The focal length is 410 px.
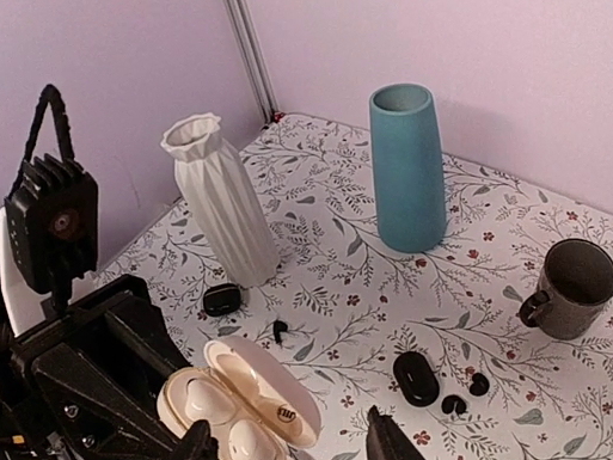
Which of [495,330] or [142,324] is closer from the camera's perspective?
[142,324]

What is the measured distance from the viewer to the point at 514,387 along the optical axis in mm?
389

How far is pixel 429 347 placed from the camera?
1.473ft

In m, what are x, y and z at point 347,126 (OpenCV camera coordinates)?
(0.081, -0.206, 0.790)

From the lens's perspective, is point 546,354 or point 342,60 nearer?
point 546,354

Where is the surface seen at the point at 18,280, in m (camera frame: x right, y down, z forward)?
(-0.132, 0.024, 0.154)

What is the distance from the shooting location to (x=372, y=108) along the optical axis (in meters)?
0.43

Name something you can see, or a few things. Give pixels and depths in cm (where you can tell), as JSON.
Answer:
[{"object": "ribbed white vase", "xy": [219, 198], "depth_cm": 44.8}, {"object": "dark mug", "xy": [565, 289]}, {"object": "teal vase", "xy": [406, 171], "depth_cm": 44.9}, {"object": "oval black case", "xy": [416, 376], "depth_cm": 40.6}]

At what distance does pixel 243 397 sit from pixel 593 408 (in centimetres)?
42.0

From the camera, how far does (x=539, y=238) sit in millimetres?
513

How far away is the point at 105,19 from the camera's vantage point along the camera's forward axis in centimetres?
55.6

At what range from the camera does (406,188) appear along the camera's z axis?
0.47 metres

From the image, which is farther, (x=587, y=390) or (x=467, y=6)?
(x=467, y=6)

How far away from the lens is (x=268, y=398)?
0.436ft

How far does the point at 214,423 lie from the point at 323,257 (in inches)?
17.86

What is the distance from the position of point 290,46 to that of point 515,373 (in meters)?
0.67

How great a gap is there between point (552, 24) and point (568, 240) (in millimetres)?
269

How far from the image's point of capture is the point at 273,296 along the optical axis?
1.794 ft
